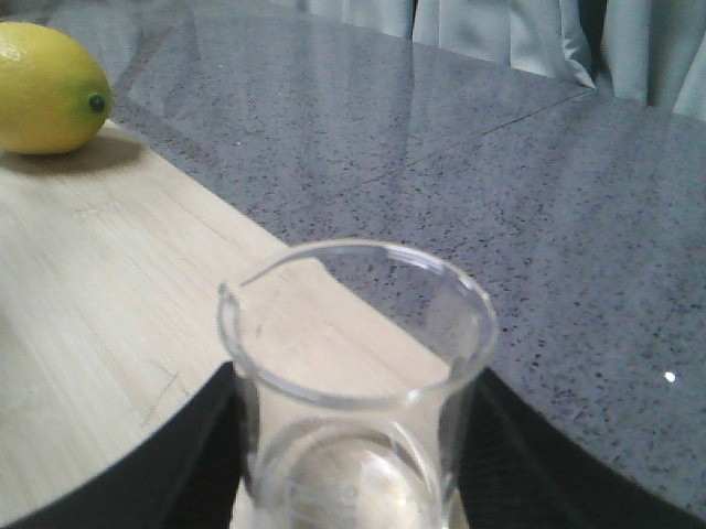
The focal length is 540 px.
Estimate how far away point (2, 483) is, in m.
0.136
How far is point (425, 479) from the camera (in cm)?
11.0
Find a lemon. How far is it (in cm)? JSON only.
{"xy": [55, 88], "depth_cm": 24.6}
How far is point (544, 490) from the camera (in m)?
0.069
